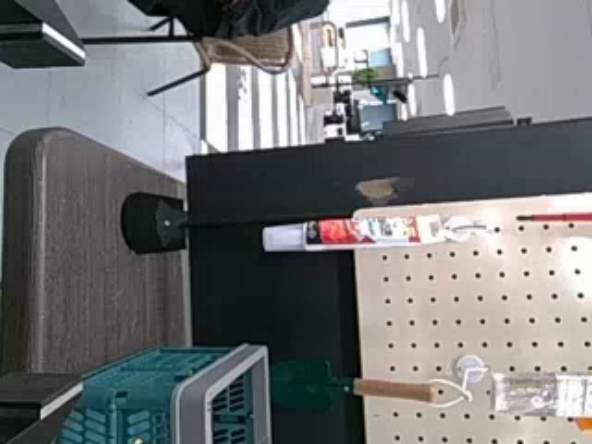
closer one (the tube at column 365, row 230, the point at column 263, row 306):
the tube at column 365, row 230
est. distance the point at column 576, row 108 to the tube at column 365, row 230:
133.0 inches
viewer distance to the point at column 67, row 187:
15.3 inches
depth at the point at column 115, row 98:
70.2 inches
the point at column 576, row 108 distance from viewpoint:
119.7 inches
